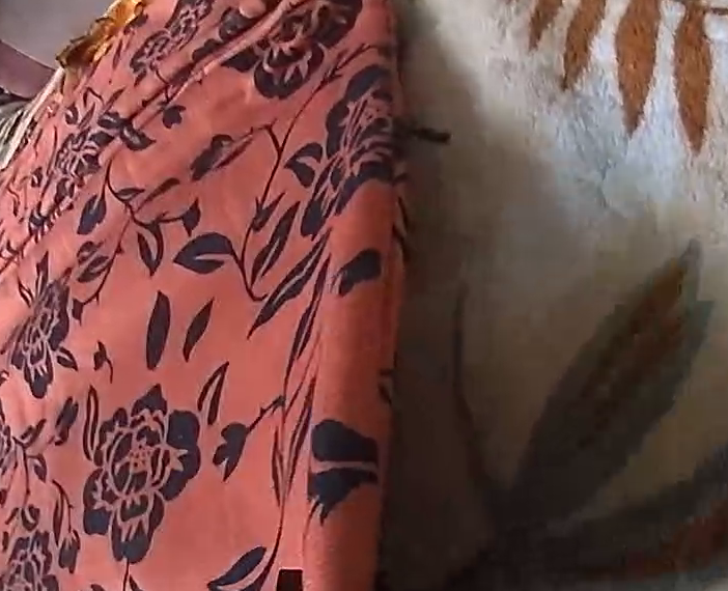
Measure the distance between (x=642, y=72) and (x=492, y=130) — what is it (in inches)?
1.90

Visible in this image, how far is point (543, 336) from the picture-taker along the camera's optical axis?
150mm

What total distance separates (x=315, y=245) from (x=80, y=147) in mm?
279

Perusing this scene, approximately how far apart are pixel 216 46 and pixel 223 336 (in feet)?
0.587

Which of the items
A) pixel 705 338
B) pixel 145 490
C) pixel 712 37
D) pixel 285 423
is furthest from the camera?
pixel 145 490

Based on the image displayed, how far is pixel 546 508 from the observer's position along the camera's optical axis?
13.5cm

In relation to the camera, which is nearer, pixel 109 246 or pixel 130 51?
pixel 109 246

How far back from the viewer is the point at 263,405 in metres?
0.199

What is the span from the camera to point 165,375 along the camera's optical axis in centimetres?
24.5

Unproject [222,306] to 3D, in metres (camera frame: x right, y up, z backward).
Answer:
(-0.053, -0.003, -0.235)

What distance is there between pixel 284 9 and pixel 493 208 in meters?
0.178

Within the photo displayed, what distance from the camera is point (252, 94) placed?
0.277 m

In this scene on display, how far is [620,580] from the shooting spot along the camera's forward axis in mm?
118

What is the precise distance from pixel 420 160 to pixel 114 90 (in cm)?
28.8

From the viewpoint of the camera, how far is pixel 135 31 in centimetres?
41.7

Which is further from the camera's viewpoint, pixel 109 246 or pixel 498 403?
pixel 109 246

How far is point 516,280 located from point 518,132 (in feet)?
0.152

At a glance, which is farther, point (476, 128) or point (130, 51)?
point (130, 51)

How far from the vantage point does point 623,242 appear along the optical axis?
144 mm

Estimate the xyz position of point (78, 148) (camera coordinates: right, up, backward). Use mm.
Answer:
(-195, 110, -408)

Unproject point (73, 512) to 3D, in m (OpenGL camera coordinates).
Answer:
(-0.133, -0.095, -0.257)

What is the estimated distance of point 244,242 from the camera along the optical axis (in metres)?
0.240

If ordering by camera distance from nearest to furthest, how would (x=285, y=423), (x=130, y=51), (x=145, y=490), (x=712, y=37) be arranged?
(x=712, y=37)
(x=285, y=423)
(x=145, y=490)
(x=130, y=51)
